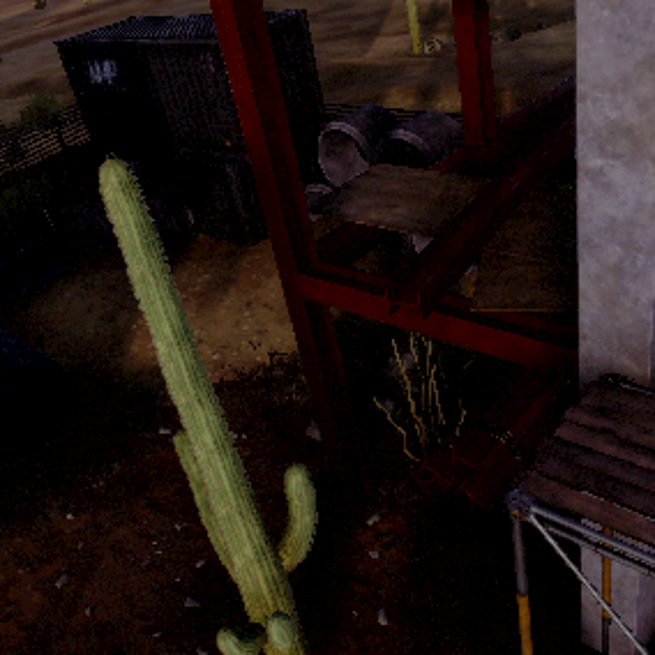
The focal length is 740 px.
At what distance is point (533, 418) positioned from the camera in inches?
406

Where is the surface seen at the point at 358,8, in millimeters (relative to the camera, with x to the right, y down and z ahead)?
(2552, -25187, 58060)

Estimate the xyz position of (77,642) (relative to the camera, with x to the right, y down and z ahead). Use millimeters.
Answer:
(-3184, 4035, 9686)

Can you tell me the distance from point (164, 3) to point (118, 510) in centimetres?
7532

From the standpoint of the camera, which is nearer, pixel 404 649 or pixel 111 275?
pixel 404 649

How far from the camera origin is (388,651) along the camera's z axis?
866 cm

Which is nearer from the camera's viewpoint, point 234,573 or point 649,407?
point 649,407

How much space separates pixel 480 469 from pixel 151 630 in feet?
15.3

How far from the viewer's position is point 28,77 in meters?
55.0

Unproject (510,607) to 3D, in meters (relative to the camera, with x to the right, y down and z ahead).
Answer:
(2.17, 3.30, 8.57)

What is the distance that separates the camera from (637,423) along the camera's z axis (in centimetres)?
531

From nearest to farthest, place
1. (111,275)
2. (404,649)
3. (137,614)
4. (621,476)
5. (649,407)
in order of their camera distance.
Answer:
(621,476) < (649,407) < (404,649) < (137,614) < (111,275)

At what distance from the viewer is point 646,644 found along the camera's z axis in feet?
26.5

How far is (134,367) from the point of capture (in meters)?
14.8

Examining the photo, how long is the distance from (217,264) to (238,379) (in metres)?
4.13

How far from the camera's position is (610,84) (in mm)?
4784

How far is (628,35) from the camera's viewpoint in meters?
4.55

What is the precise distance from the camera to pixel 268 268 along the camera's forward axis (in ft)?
54.2

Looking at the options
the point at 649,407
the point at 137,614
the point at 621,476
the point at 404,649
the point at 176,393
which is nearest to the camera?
the point at 621,476

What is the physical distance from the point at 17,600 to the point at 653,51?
10257mm

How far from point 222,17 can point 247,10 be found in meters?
0.31

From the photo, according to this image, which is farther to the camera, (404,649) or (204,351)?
(204,351)

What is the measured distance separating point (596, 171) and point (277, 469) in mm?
7842
